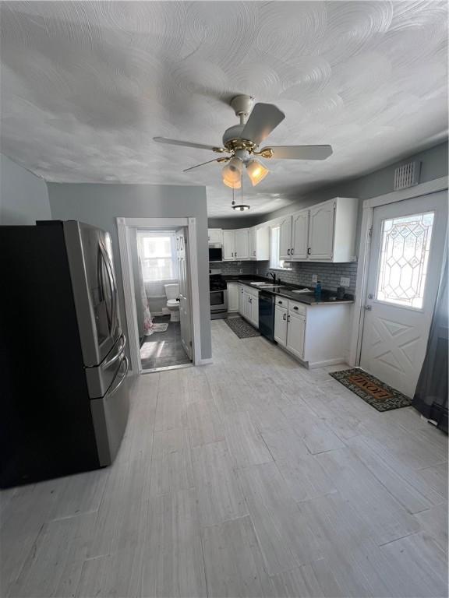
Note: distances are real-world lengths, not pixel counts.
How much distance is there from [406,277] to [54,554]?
3462mm

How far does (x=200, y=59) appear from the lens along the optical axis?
106 cm

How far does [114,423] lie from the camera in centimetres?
180

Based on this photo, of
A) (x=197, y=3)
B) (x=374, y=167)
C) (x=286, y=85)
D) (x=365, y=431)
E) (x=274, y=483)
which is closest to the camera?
(x=197, y=3)

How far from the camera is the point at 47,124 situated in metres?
1.55

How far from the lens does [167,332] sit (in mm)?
4762

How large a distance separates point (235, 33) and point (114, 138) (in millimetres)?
1186

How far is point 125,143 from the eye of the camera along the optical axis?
1.81 meters

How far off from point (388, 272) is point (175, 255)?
4460mm

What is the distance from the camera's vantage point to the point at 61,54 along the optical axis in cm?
101

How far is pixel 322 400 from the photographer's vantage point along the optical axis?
2447 millimetres

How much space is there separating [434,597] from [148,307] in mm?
5189

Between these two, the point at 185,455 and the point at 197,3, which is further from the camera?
the point at 185,455

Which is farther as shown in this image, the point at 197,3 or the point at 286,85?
the point at 286,85

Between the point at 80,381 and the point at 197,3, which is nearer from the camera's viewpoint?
the point at 197,3

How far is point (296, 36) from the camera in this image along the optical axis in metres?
0.96

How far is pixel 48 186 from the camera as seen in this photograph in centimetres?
265

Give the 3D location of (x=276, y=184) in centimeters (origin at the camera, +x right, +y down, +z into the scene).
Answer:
(70, -155, 310)

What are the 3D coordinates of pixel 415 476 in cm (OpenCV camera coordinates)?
(134, 125, 160)

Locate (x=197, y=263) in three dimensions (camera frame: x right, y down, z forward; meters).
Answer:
(-0.36, -0.47, 3.05)

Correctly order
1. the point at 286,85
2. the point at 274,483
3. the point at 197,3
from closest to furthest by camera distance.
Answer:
the point at 197,3 < the point at 286,85 < the point at 274,483

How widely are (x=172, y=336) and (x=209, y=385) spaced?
1923mm

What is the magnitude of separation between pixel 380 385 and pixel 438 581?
1815 millimetres
